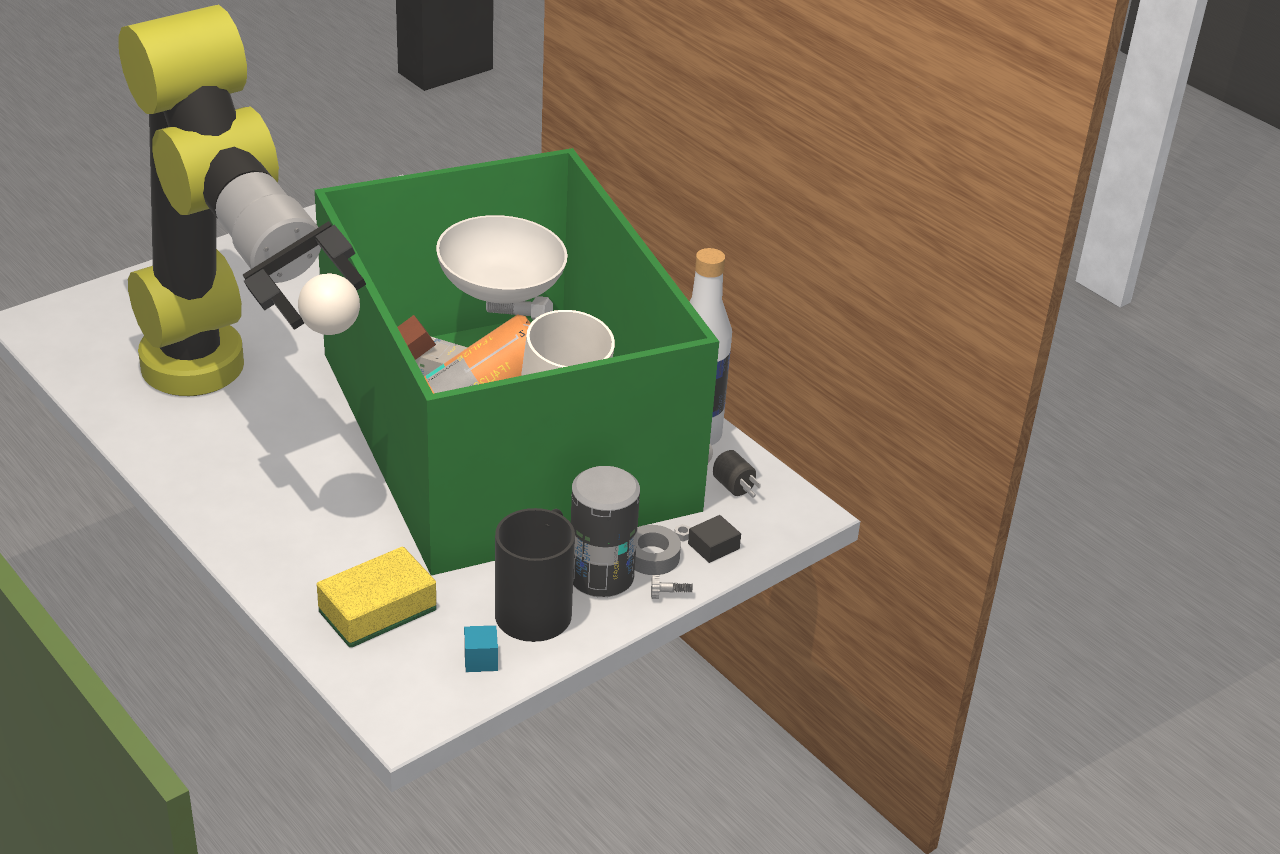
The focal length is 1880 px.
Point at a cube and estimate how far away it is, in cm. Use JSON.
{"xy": [416, 337], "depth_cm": 207.0}
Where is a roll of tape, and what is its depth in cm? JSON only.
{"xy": [661, 541], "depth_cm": 193.3}
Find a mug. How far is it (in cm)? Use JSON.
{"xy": [531, 582], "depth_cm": 177.4}
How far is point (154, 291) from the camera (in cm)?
202.5
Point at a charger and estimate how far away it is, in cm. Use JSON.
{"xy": [735, 473], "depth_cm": 198.9}
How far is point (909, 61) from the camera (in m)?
2.027
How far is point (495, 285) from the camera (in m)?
2.056
